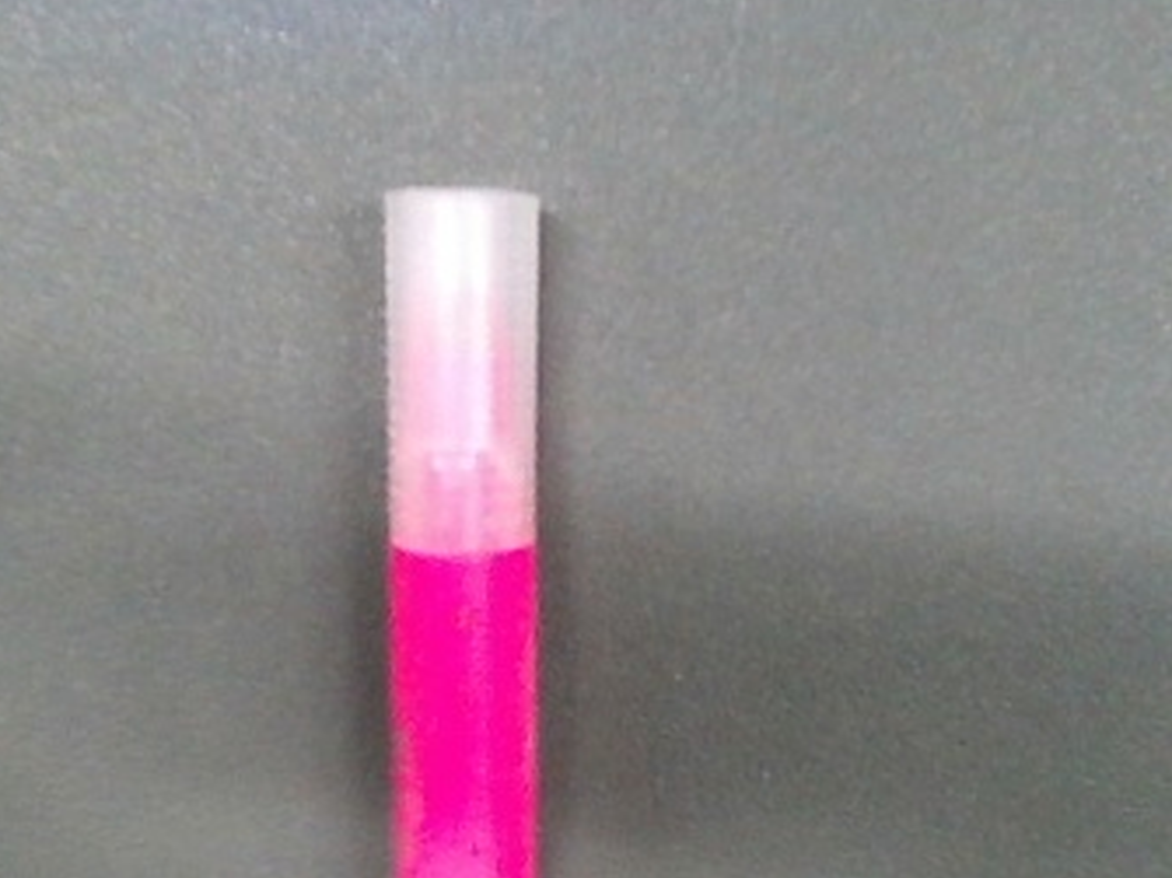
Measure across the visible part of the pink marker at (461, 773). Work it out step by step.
Real span ≈ 1.5 cm
Edges: (397, 773), (537, 773)
Span in the image = 537 - 397 = 140 px
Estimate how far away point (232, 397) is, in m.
0.146
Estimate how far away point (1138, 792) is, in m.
0.156
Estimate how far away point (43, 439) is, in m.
0.147
